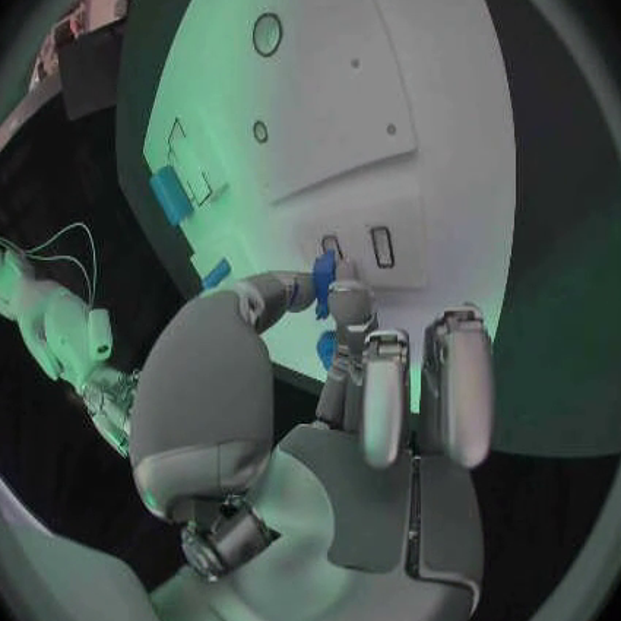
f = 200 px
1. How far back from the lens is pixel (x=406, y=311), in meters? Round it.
About 0.14m
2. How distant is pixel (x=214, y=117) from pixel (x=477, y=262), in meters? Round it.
About 0.21m
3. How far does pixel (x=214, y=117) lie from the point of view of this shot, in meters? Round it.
About 0.12m
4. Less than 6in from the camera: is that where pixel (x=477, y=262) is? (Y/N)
Y
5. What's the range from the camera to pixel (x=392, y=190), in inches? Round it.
About 4in
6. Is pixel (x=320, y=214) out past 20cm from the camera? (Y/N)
N
